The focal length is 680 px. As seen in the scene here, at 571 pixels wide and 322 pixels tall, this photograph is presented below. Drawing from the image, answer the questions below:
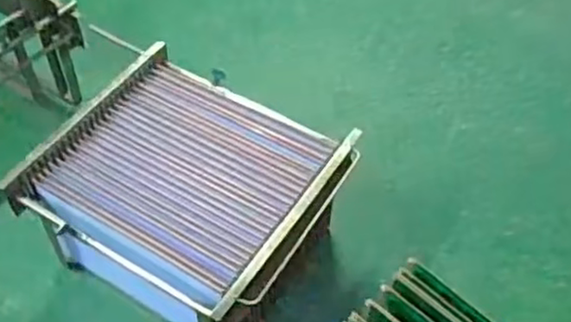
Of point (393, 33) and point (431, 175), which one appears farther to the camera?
point (393, 33)

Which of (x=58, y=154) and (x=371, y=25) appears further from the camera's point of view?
(x=371, y=25)

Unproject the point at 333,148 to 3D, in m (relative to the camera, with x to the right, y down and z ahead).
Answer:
(0.081, -0.021, 1.146)

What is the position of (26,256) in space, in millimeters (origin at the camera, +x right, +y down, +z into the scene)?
(-497, 183, 1268)

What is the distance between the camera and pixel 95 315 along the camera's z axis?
3.983 feet

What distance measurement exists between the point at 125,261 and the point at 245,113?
13.59 inches

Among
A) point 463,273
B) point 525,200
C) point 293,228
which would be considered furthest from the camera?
point 525,200

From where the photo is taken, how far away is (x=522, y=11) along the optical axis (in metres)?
1.926

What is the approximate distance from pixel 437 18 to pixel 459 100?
0.331 m

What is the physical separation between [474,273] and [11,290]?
0.872 m

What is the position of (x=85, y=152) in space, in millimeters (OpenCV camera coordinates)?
(-346, -14, 1156)

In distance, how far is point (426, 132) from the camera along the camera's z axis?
158.3 cm

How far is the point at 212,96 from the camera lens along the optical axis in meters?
1.238

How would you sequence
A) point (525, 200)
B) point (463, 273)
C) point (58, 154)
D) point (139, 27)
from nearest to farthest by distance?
point (58, 154)
point (463, 273)
point (525, 200)
point (139, 27)

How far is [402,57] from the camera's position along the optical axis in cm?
175.0

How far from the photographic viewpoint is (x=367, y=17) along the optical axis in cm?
187.2

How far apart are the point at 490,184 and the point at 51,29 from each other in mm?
990

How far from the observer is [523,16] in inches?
75.29

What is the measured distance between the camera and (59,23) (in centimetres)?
140.4

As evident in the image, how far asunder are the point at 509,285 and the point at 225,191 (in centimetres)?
57.5

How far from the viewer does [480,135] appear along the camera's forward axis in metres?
1.586

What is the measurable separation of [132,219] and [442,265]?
597mm

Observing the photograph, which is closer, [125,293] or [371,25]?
[125,293]
